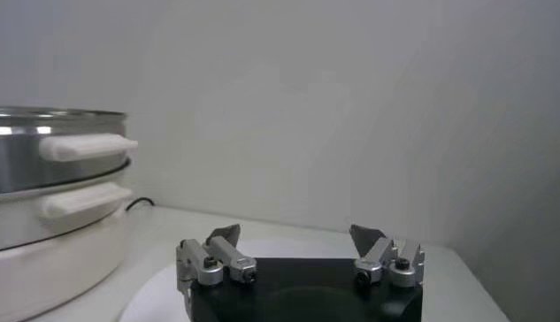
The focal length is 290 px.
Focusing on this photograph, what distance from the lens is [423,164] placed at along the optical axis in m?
0.529

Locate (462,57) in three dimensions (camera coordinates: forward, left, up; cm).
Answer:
(48.3, -30.8, 17.6)

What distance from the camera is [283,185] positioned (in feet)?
1.972

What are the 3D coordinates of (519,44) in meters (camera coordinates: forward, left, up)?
(0.461, -0.387, 0.188)

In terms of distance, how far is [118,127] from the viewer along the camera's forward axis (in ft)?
1.197

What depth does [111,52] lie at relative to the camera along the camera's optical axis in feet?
2.104

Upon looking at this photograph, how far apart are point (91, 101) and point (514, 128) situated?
866 mm

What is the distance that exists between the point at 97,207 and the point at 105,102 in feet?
1.405

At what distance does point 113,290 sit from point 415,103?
547 mm

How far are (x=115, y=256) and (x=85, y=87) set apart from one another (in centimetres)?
48.1

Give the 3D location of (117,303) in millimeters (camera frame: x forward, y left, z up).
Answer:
(345, 195, -171)

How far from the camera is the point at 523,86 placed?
470 mm

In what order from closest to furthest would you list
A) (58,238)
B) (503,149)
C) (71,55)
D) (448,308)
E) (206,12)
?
(58,238), (448,308), (503,149), (206,12), (71,55)

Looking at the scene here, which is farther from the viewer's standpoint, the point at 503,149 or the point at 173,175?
the point at 173,175

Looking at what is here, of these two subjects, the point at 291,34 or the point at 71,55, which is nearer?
the point at 291,34

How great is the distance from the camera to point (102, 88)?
2.179 feet

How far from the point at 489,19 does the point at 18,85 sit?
40.36 inches

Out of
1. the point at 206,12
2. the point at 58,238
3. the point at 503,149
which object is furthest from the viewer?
the point at 206,12

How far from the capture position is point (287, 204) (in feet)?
1.990

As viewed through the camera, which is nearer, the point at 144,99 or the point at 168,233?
the point at 168,233

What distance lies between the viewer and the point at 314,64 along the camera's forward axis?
0.544 meters

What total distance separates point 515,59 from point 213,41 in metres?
0.536

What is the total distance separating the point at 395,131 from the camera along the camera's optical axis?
1.741ft
